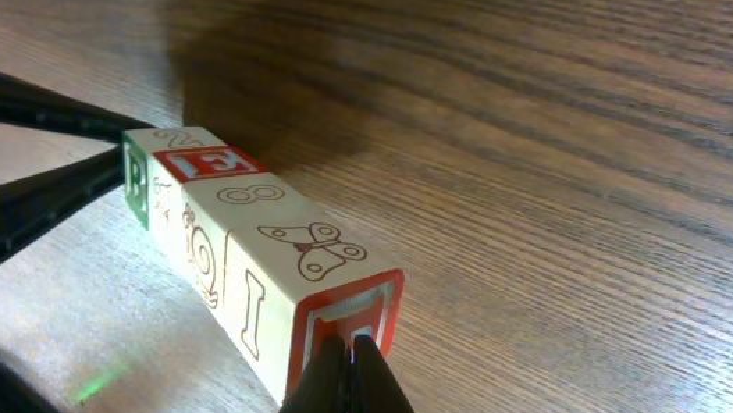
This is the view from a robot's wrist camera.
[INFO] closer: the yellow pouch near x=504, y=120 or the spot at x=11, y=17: Can't see any yellow pouch
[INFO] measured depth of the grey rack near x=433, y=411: Can't see any grey rack
